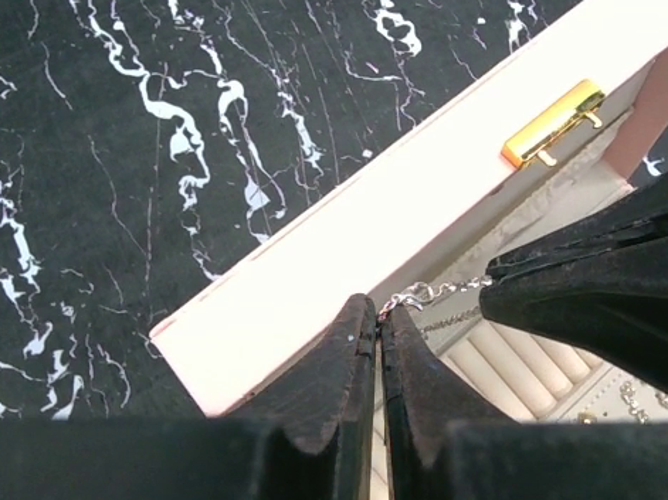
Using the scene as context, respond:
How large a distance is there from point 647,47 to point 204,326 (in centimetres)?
14.2

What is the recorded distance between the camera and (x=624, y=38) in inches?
6.54

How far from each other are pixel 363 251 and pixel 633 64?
93 mm

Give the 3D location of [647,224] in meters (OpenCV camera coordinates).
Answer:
(0.062, -0.005, 0.116)

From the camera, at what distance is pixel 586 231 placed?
13.0 cm

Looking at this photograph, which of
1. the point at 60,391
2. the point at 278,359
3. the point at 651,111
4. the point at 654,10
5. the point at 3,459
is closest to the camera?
the point at 3,459

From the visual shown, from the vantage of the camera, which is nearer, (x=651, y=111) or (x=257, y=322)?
(x=257, y=322)

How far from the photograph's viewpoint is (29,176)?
0.407 meters

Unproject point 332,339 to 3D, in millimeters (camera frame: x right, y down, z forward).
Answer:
(0, 16, 114)

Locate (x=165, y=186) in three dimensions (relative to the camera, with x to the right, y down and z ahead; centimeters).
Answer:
(-10.8, -4.2, 40.8)

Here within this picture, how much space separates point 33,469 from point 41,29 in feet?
1.528

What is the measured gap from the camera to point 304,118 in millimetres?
421

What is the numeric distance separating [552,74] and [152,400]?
0.307 m

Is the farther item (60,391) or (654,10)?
(60,391)

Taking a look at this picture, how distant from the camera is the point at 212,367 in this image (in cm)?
14.6

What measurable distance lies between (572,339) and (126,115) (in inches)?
13.89

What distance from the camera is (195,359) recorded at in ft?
0.482

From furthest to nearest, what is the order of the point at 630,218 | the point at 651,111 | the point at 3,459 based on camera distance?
the point at 651,111 → the point at 630,218 → the point at 3,459

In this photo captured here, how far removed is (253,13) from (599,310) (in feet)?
1.227

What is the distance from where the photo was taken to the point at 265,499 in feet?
0.121

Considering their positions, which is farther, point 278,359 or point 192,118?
point 192,118

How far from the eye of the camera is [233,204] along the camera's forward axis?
16.00 inches

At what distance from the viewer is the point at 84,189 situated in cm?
40.6
